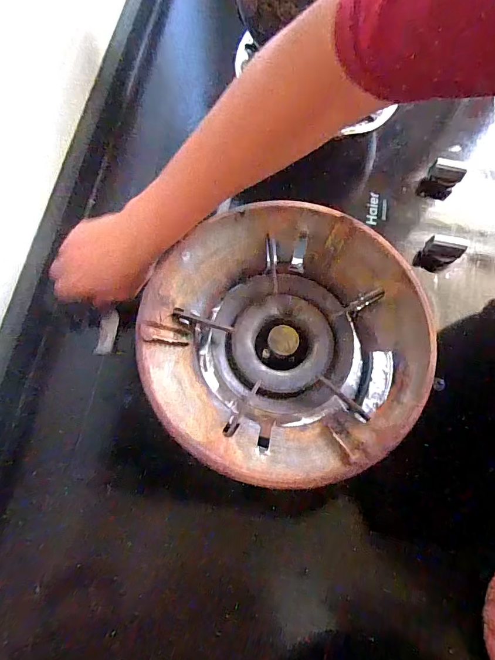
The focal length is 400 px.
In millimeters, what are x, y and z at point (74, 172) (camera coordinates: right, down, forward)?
(-199, -181, 459)

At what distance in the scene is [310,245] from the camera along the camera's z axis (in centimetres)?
39.1

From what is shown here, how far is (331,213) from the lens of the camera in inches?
14.85

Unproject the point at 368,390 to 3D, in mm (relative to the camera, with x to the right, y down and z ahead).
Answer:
(124, 62, 411)

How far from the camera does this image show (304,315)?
0.397m

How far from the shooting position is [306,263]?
396mm

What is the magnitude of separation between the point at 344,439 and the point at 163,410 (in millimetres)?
148

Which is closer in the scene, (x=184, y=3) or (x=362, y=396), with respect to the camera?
(x=362, y=396)

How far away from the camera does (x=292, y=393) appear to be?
0.371m

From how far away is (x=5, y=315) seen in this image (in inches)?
15.97

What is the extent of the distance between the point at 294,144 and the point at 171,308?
169mm

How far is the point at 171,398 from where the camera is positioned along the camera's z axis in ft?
1.070

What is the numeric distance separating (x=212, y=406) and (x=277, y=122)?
0.230 m

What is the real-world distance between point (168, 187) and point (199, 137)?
1.99 inches

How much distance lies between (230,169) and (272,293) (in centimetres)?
12.6

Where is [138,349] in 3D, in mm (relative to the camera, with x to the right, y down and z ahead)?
(-90, 16, 330)

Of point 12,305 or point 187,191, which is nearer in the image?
point 187,191

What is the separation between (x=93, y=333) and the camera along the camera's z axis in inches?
17.59

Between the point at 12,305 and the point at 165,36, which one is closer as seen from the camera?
the point at 12,305

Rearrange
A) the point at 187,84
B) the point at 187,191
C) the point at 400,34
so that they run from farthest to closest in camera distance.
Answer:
the point at 187,84
the point at 187,191
the point at 400,34

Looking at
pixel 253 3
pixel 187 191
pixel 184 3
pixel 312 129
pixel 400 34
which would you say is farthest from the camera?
pixel 184 3

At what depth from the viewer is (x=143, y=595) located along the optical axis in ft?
1.306

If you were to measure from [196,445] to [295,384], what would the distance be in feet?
0.367
